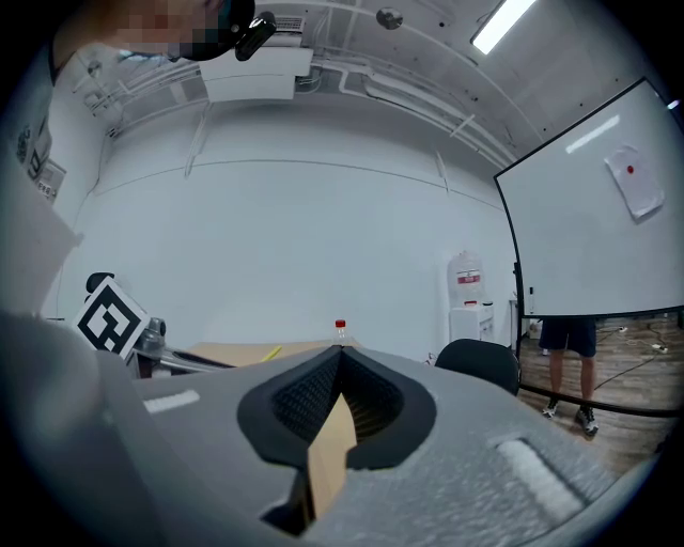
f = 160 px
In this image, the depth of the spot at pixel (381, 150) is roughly 133.2 cm.
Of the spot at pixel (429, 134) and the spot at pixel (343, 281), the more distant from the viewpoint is the spot at pixel (429, 134).
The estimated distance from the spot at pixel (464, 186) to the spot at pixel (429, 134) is 84.7 cm.
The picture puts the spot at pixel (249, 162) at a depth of 102.3 cm.
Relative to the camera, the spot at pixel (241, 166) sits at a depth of 100.4 cm.
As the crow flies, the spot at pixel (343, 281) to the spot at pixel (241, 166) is 118.9 cm.
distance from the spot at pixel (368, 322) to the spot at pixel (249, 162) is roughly 149.7 cm
